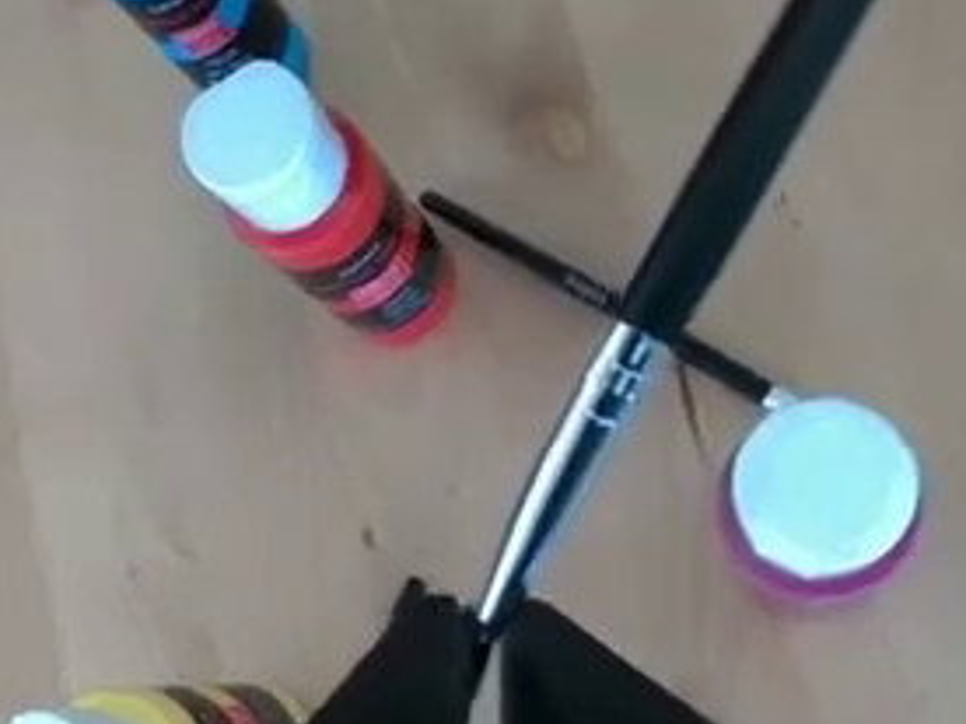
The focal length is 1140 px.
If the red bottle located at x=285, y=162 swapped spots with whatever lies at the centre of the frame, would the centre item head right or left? Left
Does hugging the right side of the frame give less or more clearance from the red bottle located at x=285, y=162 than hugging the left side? More
